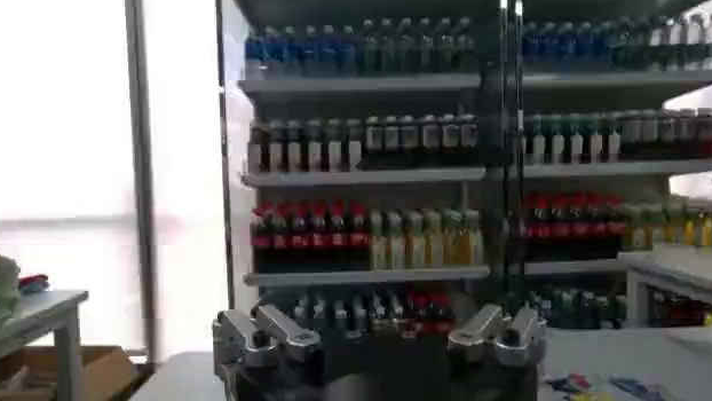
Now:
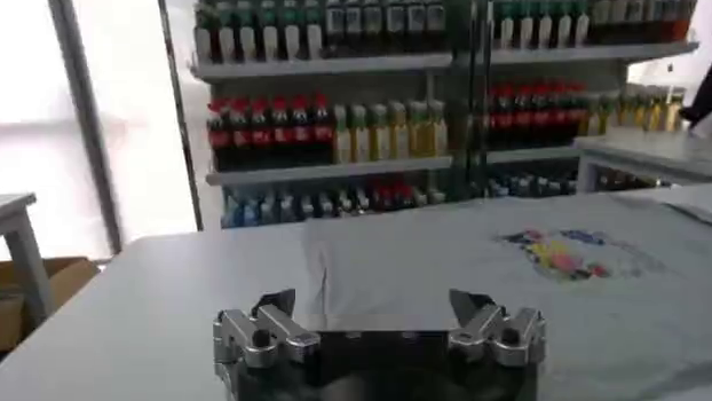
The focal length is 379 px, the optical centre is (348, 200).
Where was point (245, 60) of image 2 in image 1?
[290, 170]
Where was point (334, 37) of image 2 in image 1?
[373, 151]
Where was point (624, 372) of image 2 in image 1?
out of view
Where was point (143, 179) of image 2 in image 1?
[185, 272]
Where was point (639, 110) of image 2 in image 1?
[687, 224]
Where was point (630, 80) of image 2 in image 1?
[672, 193]
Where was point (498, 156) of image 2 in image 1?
[537, 267]
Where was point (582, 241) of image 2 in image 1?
[637, 393]
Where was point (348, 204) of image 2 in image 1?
[382, 311]
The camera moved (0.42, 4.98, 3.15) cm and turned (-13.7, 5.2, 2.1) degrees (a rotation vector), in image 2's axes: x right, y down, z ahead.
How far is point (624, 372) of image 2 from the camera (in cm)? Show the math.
Same point in image 1: out of view, so can't triangulate
Depth by eye ~ 27.2 cm
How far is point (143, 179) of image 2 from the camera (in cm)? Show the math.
Same point in image 1: (185, 272)
Lens distortion: small
Corrected for the turn = (185, 272) rotated by (13.7, -5.2, -2.1) degrees = (147, 188)
Disparity in y = 188 - 179 = 9 px, too small to triangulate
Depth by eye ~ 186.1 cm
